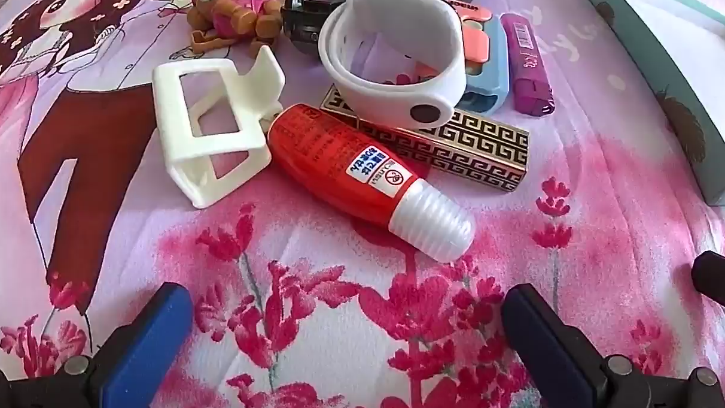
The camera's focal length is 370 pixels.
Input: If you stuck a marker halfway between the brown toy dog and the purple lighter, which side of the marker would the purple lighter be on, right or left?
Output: Right
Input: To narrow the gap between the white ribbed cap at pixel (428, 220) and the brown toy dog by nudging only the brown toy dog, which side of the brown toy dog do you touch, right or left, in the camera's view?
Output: Left
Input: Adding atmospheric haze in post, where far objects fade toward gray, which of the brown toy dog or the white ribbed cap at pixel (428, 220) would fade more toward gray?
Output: The brown toy dog
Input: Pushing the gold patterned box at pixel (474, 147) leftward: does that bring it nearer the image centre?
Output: Yes
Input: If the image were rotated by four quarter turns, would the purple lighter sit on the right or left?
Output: Right
